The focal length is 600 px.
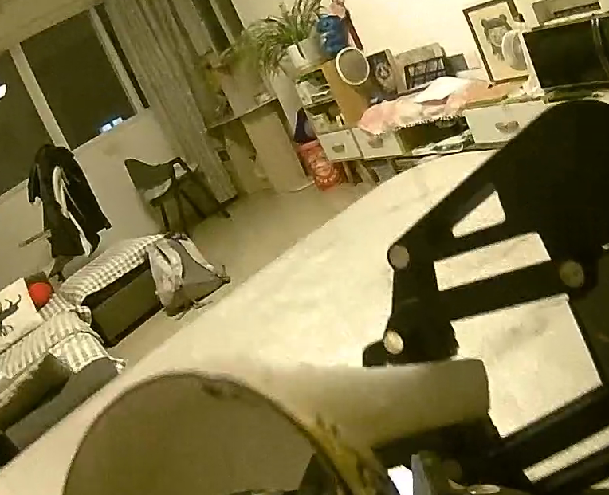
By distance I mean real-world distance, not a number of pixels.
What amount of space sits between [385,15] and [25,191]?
3765 mm

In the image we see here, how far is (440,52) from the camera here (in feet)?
11.93

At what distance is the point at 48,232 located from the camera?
4495 millimetres

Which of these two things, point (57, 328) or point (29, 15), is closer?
point (57, 328)

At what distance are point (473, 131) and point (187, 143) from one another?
12.805 feet

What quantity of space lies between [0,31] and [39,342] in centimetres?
414.5

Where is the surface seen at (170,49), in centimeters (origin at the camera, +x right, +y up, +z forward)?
(-150.0, 219.4, 626.0)

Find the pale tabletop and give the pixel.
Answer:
[308,262]

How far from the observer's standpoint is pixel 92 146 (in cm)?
588.1

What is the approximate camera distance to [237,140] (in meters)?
6.33

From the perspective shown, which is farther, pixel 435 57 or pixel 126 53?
pixel 126 53

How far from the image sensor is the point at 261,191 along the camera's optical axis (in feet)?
20.20

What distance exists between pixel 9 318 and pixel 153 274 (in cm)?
94.7

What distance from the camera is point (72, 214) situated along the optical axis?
4547mm

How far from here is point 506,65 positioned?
3129 mm

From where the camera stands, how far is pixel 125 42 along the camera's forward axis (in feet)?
19.84

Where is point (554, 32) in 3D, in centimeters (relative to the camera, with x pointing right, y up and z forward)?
(106.3, 98.5, 236.7)

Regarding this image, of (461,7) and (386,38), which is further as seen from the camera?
(386,38)
